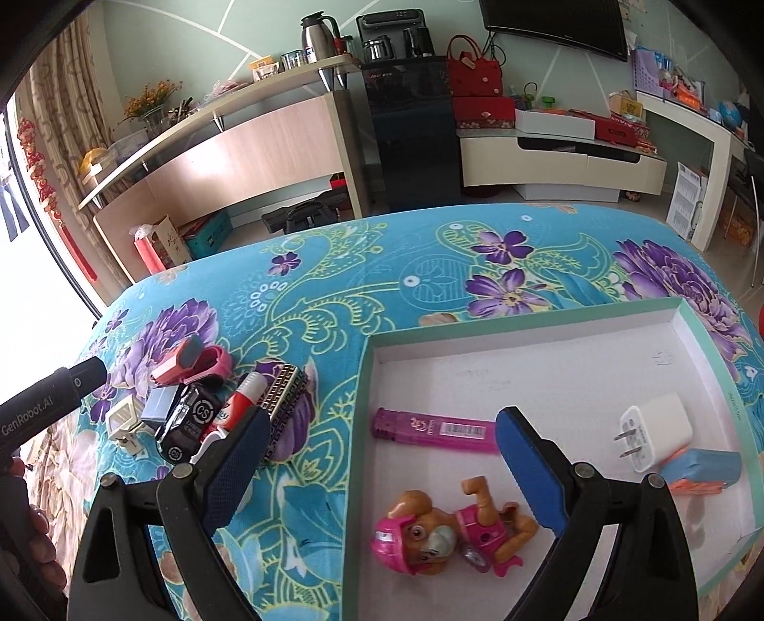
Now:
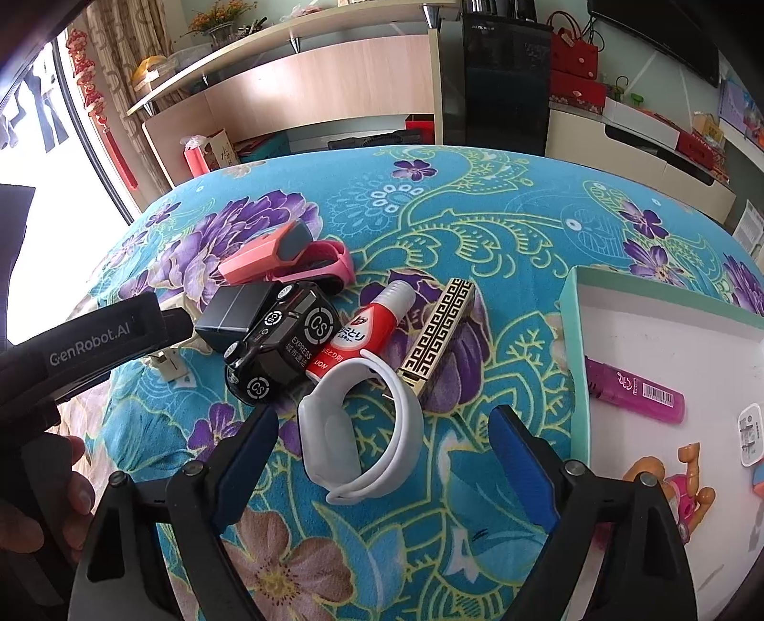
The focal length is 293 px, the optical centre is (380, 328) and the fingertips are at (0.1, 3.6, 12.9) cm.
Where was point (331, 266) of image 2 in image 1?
[212, 368]
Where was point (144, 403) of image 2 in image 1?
[119, 471]
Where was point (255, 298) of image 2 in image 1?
[171, 396]
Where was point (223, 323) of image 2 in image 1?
[155, 414]
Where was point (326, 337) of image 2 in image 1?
[210, 418]
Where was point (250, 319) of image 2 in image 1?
[167, 410]
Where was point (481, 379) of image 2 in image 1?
[307, 435]
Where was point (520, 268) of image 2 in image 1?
[350, 339]
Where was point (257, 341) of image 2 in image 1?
[169, 424]
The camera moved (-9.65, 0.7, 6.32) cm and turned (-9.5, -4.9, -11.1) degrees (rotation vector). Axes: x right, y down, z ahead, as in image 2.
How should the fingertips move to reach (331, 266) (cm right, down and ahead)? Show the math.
Same point in image 1: (212, 368)
Lens distortion: too large to triangulate
Depth ≈ 17.0 cm
Right of the camera ≈ -3.0 cm
Down from the camera ≈ -3.7 cm
Offset = (right, down, depth) - fingertips = (-3.0, -3.7, 17.0) - (0.1, 3.6, 12.9) = (-3.1, -7.3, 4.1) cm
Is that point where the fingertips would close? no
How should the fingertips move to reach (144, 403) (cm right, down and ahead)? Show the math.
Same point in image 1: (119, 471)
Lens distortion: too large to triangulate
Depth ≈ 15.0 cm
Right of the camera ≈ -16.4 cm
Down from the camera ≈ 5.2 cm
Offset = (right, down, depth) - fingertips = (-16.4, 5.2, 15.0) - (0.1, 3.6, 12.9) = (-16.5, 1.6, 2.1) cm
Is that point where the fingertips would close? no
